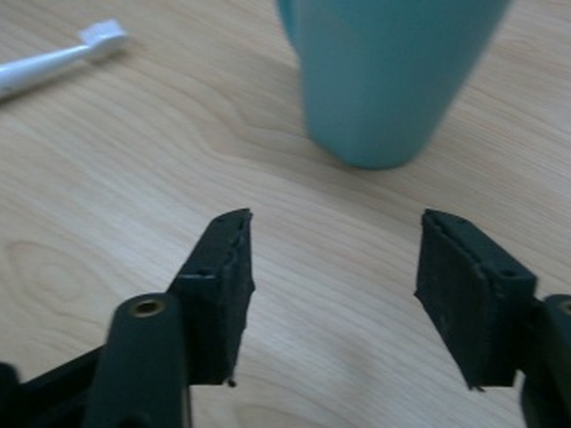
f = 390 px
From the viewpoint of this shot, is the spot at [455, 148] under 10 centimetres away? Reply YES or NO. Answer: NO
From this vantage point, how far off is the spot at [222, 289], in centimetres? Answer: In camera coordinates, the spot at [222, 289] has a depth of 7.3 centimetres.
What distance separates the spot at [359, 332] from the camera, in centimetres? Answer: The distance between the lens and the spot at [359, 332] is 15.4 centimetres.
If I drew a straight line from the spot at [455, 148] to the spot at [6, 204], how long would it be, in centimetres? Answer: The vector from the spot at [455, 148] to the spot at [6, 204] has a length of 22.7 centimetres.
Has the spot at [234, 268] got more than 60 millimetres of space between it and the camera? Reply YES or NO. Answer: YES
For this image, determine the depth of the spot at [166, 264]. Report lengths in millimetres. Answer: From the lens, the spot at [166, 264] is about 171 millimetres away.
